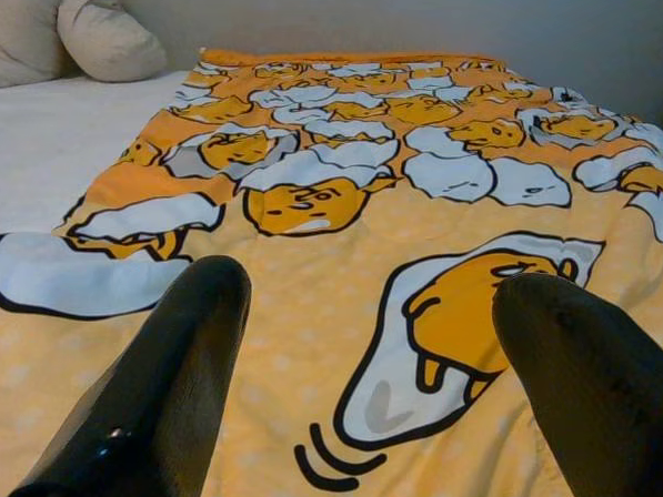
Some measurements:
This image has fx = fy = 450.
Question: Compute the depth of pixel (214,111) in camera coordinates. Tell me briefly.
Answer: Pixel (214,111) lies at roughly 759 mm from the camera.

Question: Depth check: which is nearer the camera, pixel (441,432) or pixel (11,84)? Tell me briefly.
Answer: In the depth comparison of pixel (441,432) and pixel (11,84), the closer one is pixel (441,432).

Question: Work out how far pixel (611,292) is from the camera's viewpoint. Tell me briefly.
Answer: Pixel (611,292) appears at a camera distance of 321 mm.

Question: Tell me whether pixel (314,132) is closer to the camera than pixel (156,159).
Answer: No.

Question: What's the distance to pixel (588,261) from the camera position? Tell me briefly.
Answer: The depth of pixel (588,261) is 356 mm.

